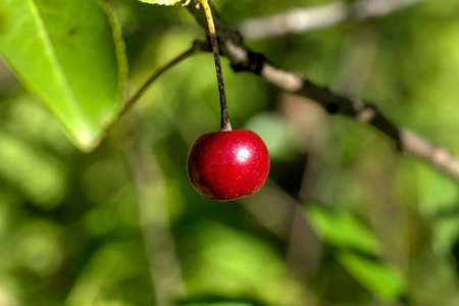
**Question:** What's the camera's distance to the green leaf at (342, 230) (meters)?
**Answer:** approximately 0.238 metres

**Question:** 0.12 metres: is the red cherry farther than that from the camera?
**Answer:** yes

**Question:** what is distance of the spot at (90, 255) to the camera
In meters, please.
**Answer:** approximately 0.277 metres

